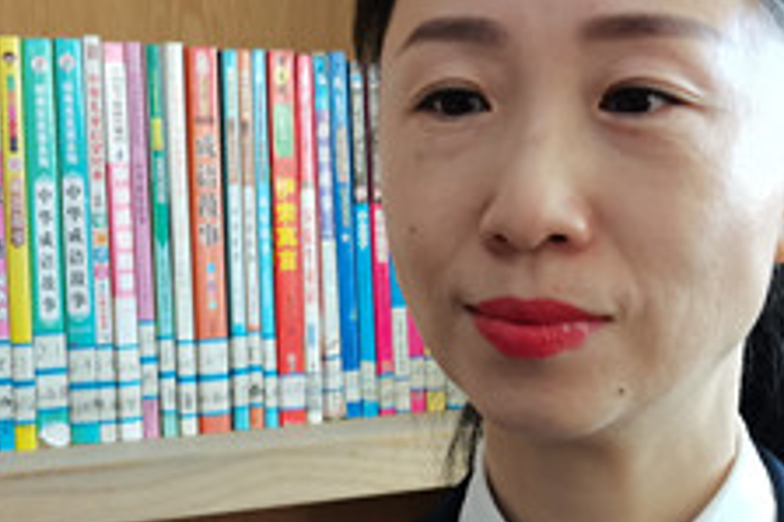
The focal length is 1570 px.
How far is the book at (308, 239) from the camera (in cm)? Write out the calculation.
Edge pixels: (303, 54), (315, 424)
True span ~ 25.5 cm
Span in the image = sqrt((315 - 303)**2 + (424 - 54)**2) = 370 px
Distance = focal length * true span / span in the image = 1570 * 25.5 / 370 = 108.2 cm
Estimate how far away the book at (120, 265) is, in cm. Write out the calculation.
Edge pixels: (118, 41), (132, 441)
True span ~ 25.9 cm
Span in the image = sqrt((132 - 118)**2 + (441 - 41)**2) = 400 px
Distance = focal length * true span / span in the image = 1570 * 25.9 / 400 = 101.7 cm
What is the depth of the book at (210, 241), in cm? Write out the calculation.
Edge pixels: (200, 46), (215, 434)
True span ~ 25.6 cm
Span in the image = sqrt((215 - 200)**2 + (434 - 46)**2) = 388 px
Distance = focal length * true span / span in the image = 1570 * 25.6 / 388 = 103.6 cm
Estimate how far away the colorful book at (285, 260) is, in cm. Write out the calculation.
Edge pixels: (280, 50), (292, 425)
True span ~ 25.6 cm
Span in the image = sqrt((292 - 280)**2 + (425 - 50)**2) = 375 px
Distance = focal length * true span / span in the image = 1570 * 25.6 / 375 = 107.2 cm
